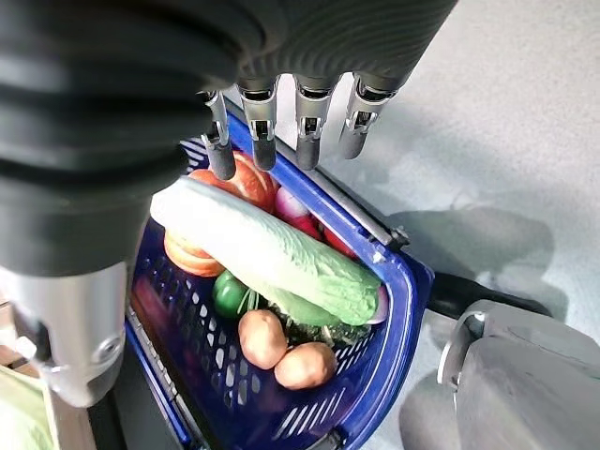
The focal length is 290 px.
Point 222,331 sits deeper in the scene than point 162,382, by 0.115 m.
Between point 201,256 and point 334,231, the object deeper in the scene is point 201,256.
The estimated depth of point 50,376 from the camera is 0.070 m.
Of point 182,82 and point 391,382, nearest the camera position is point 182,82.
